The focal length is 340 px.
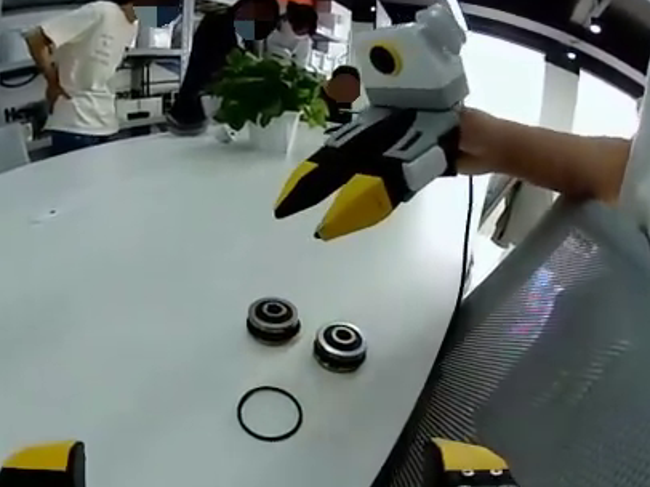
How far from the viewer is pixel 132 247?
367 mm

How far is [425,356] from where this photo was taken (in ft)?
0.919

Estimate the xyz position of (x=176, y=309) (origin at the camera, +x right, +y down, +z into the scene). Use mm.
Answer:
(-133, 58, 279)

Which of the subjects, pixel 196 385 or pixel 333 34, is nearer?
pixel 196 385

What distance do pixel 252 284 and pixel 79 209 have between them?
371mm

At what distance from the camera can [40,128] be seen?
5.561ft

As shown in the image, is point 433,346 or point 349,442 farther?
point 433,346

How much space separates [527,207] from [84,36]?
160.2 centimetres

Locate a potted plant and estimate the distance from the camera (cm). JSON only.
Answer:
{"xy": [264, 87], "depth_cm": 84.7}

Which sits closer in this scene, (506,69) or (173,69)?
(173,69)

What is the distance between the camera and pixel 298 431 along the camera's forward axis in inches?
7.59

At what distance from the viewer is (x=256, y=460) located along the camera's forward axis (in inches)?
6.59

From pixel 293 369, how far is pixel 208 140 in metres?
1.036

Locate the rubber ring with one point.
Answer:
(271, 414)

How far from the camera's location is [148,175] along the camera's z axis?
25.55 inches

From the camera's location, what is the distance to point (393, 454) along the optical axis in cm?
19.3

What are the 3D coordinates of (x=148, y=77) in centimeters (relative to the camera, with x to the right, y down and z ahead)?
(-145.3, -153.0, 242.9)

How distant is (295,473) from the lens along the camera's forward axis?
0.165 meters

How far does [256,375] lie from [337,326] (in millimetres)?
77
